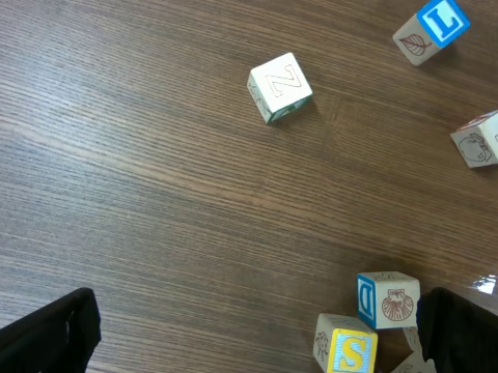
The plain white cube located at (493, 136) sits 217 mm from the gripper's fingertips.
